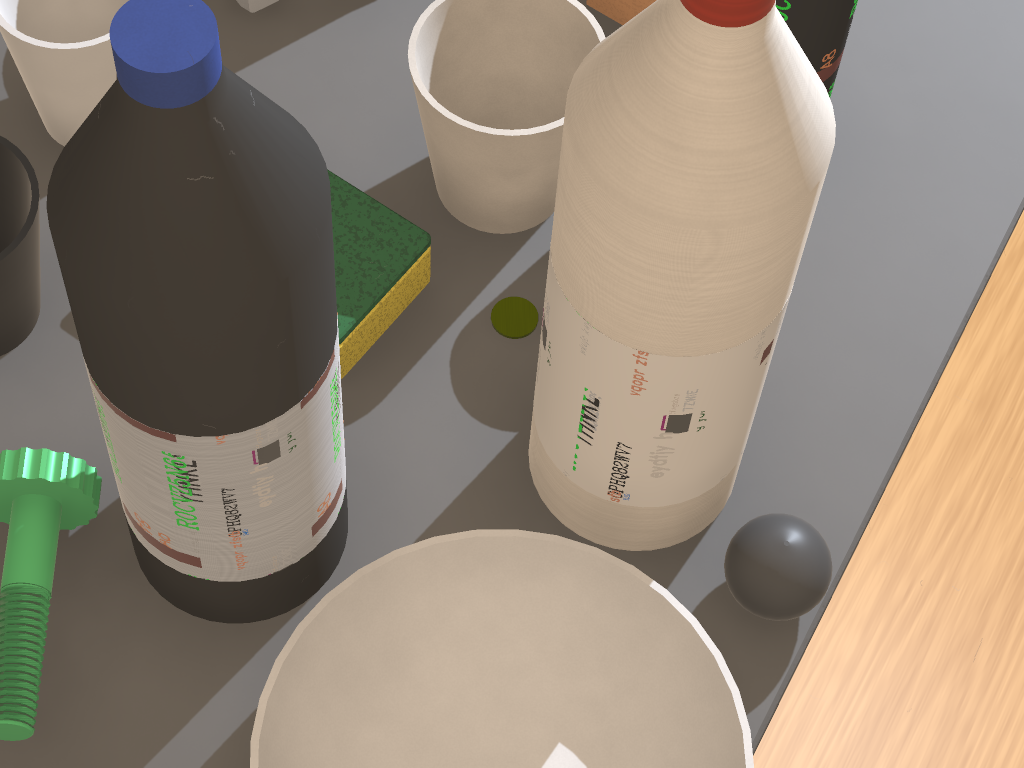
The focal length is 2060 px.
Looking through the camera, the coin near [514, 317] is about ninety centimetres away.
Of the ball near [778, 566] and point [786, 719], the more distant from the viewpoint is point [786, 719].
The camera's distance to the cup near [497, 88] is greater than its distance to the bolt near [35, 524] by twelve centimetres.
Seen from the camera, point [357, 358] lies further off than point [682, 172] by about twenty-four centimetres.
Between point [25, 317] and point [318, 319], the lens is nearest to point [318, 319].
